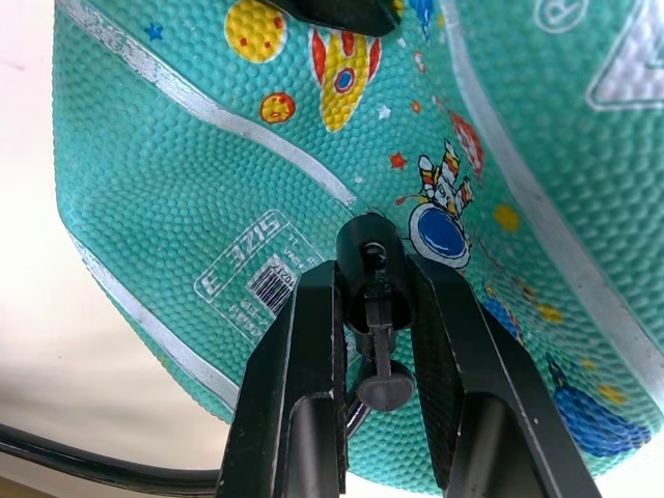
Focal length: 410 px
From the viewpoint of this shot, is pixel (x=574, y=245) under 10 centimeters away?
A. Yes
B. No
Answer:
A
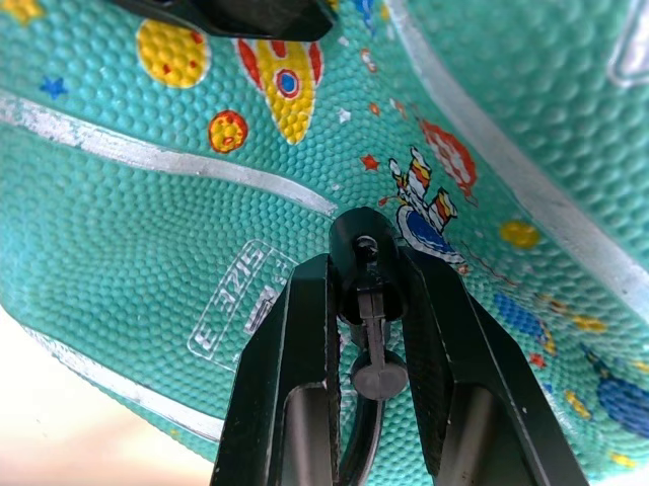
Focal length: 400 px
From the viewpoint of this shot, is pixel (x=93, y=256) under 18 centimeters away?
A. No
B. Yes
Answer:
B
